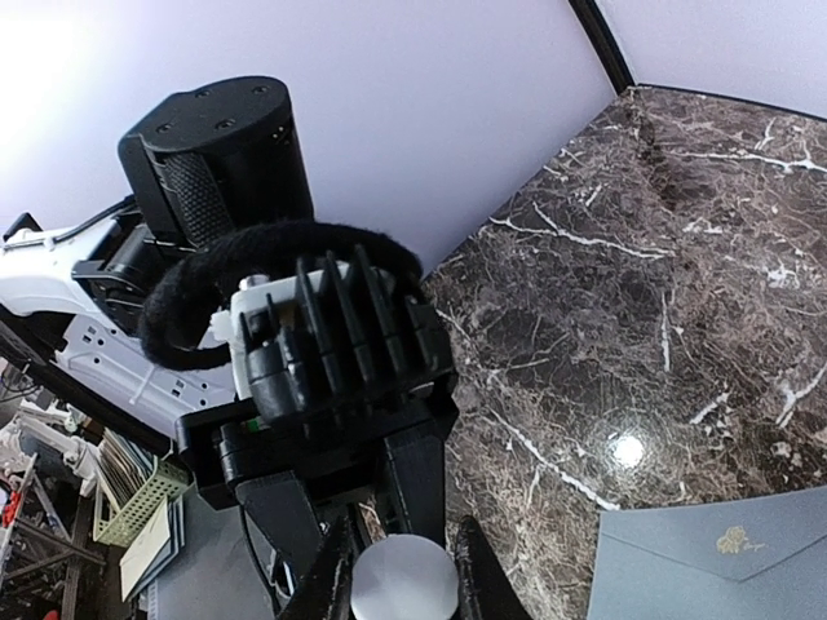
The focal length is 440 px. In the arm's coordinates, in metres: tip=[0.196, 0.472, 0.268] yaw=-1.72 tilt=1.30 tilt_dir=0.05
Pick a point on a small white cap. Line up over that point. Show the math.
Small white cap: at (406, 580)
Spot straight below the gripper: (403, 536)
Gap right in the image: about 0.004 m
Gap up in the image: about -0.012 m
Image right, in the arm's axes = (cos(yaw), sin(yaw)) = (cos(-1.72), sin(-1.72)) = (-0.149, -0.989)
Image up, in the arm's axes = (-sin(yaw), cos(yaw)) = (0.989, -0.149)
Move = gap right * image right + gap up * image up = 0.004 * (-0.149, -0.989) + (-0.012) * (0.989, -0.149) = (-0.012, -0.002) m
New position = tip + move = (0.196, 0.472) + (-0.012, -0.002) = (0.184, 0.470) m
Length of the move = sqrt((-0.012)^2 + (-0.002)^2) = 0.012 m
Already lined up (within 0.02 m)? 0.012 < 0.02, so yes
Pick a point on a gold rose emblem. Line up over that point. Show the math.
Gold rose emblem: at (733, 541)
Spot straight below the gripper: (403, 536)
Gap right in the image: about 0.088 m
Gap up in the image: about 0.011 m
Image right, in the arm's axes = (cos(yaw), sin(yaw)) = (cos(-1.72), sin(-1.72)) = (-0.149, -0.989)
Image up, in the arm's axes = (-sin(yaw), cos(yaw)) = (0.989, -0.149)
Move = gap right * image right + gap up * image up = 0.088 * (-0.149, -0.989) + 0.011 * (0.989, -0.149) = (-0.002, -0.089) m
New position = tip + move = (0.196, 0.472) + (-0.002, -0.089) = (0.194, 0.383) m
Length of the move = sqrt((-0.002)^2 + (-0.089)^2) = 0.089 m
Already lined up (within 0.02 m)? 0.089 >= 0.02, so no
